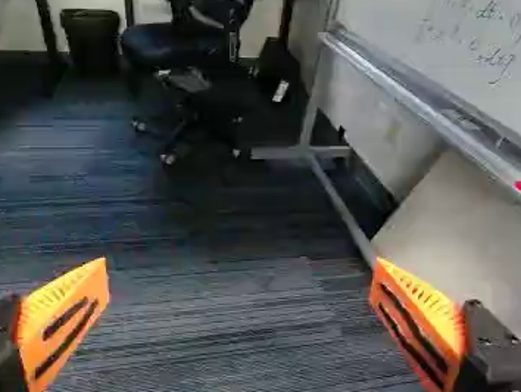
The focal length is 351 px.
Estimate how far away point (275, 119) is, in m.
2.301
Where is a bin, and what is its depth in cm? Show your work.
Pixel: (92, 43)
Edge pixels: (89, 9), (89, 77)
Span in pixels = 77 - 9 = 68 px
True span ≈ 46.0 cm
Depth = focal length · true span / span in pixels = 351 · 46.0 / 68 = 237.4 cm
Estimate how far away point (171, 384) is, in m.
0.983
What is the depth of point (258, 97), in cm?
253.6
